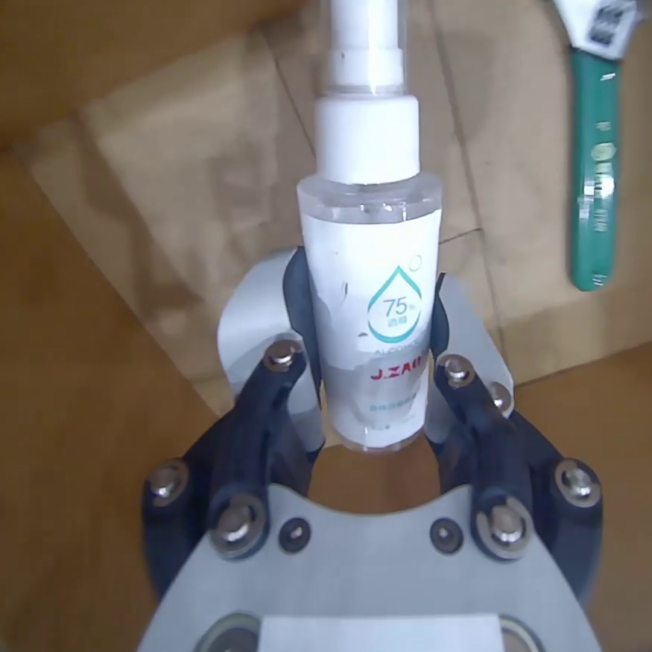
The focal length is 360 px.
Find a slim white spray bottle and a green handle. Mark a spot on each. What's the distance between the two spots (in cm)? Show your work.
Slim white spray bottle: at (369, 207), depth ≈ 8.7 cm
Green handle: at (594, 76), depth ≈ 13.8 cm
Difference in the image plane ≈ 11.0 cm
Depth difference = 13.8 − 8.7 = 5.1 cm
Straight-line distance = √(difference in the image plane² + depth difference²) = √(11.0² + 5.1²) = 12.1 cm
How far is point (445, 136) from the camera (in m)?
0.152
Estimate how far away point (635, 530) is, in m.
0.144
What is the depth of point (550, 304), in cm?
19.7
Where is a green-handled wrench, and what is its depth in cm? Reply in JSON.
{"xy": [600, 10], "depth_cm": 12.6}
